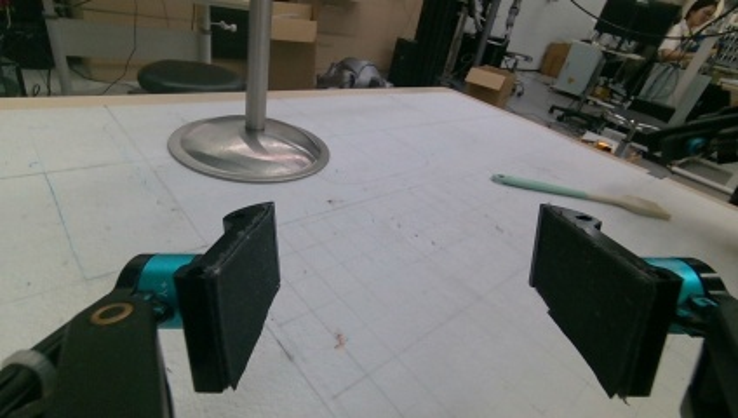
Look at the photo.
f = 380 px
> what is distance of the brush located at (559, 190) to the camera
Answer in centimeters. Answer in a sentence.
The z-distance from the camera to the brush located at (559, 190) is 41.8 centimeters.
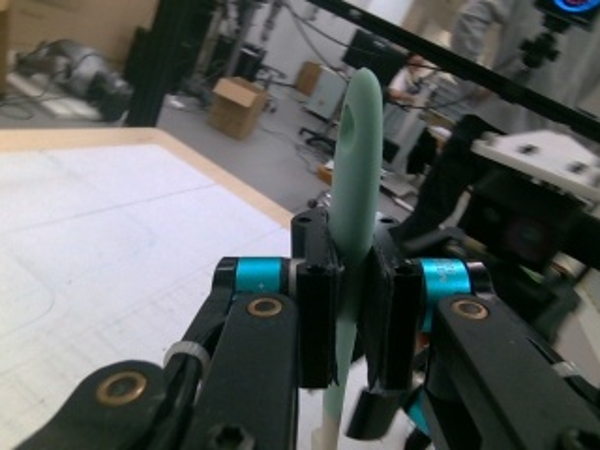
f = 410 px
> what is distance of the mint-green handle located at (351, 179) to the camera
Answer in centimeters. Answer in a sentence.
The z-distance from the camera to the mint-green handle located at (351, 179) is 8.8 centimeters.
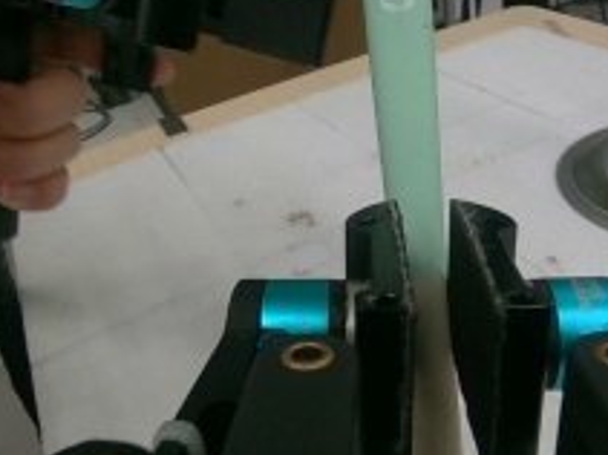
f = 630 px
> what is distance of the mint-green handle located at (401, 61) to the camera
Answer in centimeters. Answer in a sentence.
The z-distance from the camera to the mint-green handle located at (401, 61) is 10.4 centimeters.
